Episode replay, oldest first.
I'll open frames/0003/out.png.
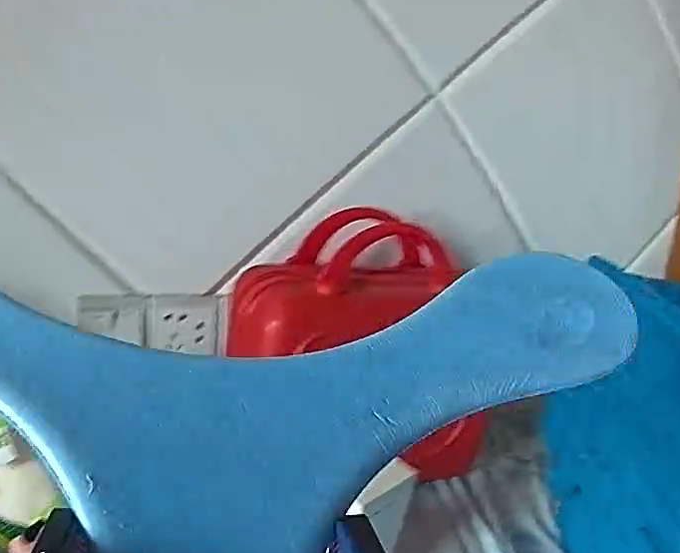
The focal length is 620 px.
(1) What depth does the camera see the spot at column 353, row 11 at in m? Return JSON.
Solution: {"answer_m": 0.651}
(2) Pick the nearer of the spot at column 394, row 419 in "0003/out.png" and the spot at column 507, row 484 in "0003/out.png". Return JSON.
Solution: {"answer": "spot at column 394, row 419 in \"0003/out.png\""}
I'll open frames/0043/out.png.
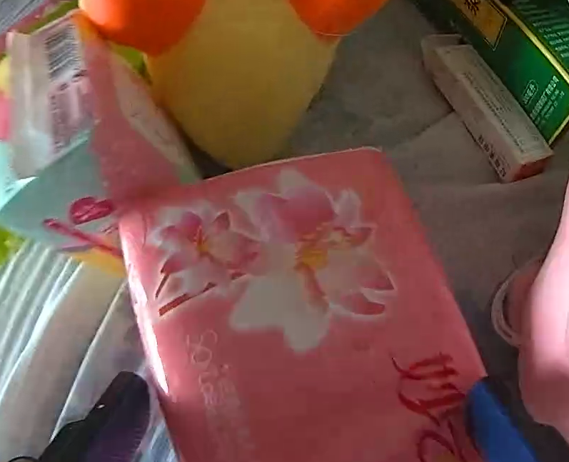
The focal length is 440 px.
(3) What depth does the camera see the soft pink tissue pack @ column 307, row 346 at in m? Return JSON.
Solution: {"answer_m": 0.104}
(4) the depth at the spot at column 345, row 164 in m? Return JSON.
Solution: {"answer_m": 0.128}
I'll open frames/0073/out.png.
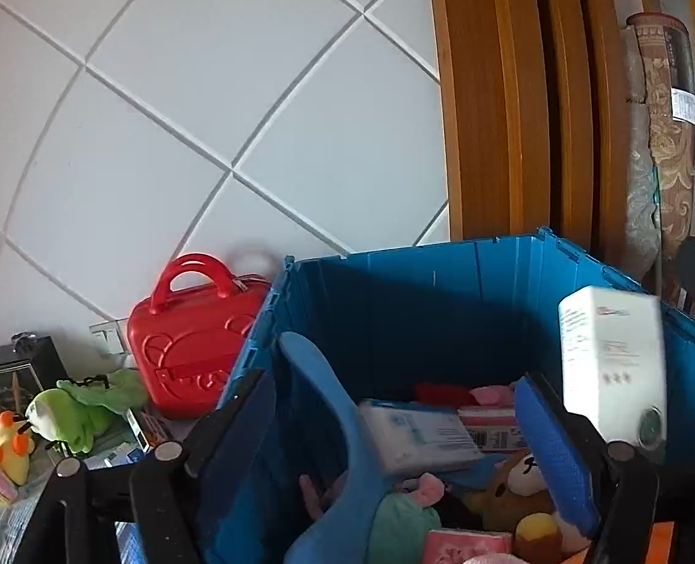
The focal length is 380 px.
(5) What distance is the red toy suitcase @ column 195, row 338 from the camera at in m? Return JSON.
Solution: {"answer_m": 0.605}
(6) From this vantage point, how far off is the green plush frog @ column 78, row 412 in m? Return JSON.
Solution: {"answer_m": 0.544}
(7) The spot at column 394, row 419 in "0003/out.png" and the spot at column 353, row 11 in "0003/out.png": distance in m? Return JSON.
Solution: {"answer_m": 0.618}
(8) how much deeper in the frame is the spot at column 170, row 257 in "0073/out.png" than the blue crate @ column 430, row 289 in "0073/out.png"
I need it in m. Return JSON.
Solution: {"answer_m": 0.159}
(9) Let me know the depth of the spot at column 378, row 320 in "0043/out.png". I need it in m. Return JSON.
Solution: {"answer_m": 0.107}
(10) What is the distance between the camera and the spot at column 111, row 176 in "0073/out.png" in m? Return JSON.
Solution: {"answer_m": 0.633}
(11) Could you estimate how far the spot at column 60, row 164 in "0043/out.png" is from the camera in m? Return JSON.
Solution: {"answer_m": 0.104}
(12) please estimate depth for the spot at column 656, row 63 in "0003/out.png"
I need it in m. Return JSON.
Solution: {"answer_m": 0.813}
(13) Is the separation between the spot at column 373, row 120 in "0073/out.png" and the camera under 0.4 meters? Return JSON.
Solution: {"answer": false}
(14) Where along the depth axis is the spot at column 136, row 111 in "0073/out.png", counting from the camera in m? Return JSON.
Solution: {"answer_m": 0.604}
